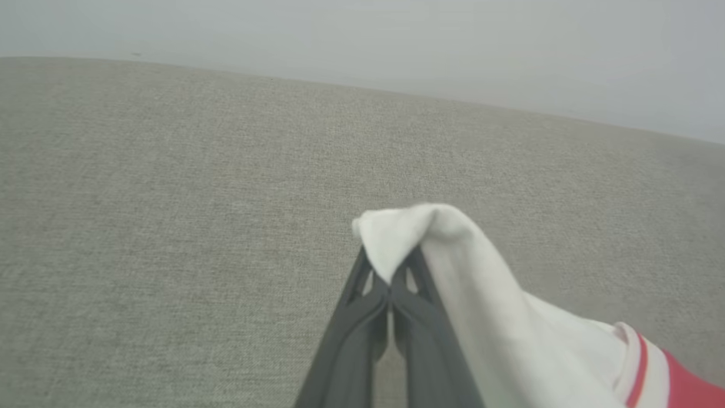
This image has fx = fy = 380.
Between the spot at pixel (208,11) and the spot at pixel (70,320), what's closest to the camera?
The spot at pixel (70,320) is in front.

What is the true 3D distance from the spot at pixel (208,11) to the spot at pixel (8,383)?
I get 47.2 centimeters.

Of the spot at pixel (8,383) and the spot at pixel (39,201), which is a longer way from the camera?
the spot at pixel (39,201)

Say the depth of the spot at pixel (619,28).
I'd say 49.6 centimeters.

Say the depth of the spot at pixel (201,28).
It's roughly 51.7 centimeters from the lens.

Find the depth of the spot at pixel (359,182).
Depth: 25.9 centimeters.

